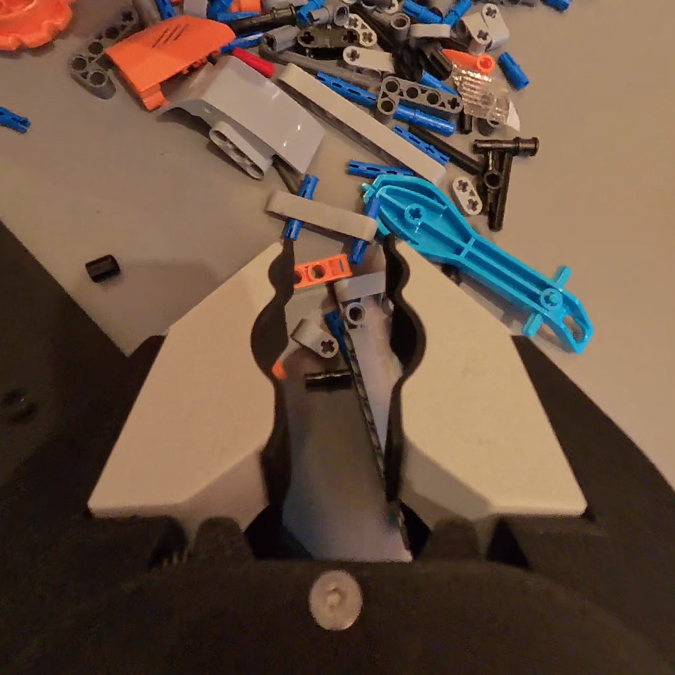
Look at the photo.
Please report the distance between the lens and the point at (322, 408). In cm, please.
Roughly 16.0 cm.
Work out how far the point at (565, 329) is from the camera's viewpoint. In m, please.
I'd estimate 0.155 m.
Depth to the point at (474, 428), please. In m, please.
That's 0.076 m.
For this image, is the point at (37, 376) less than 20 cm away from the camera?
Yes.
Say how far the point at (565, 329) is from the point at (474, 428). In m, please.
Roughly 0.099 m in a straight line.
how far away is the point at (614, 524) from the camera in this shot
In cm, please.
Close to 6.4 cm.
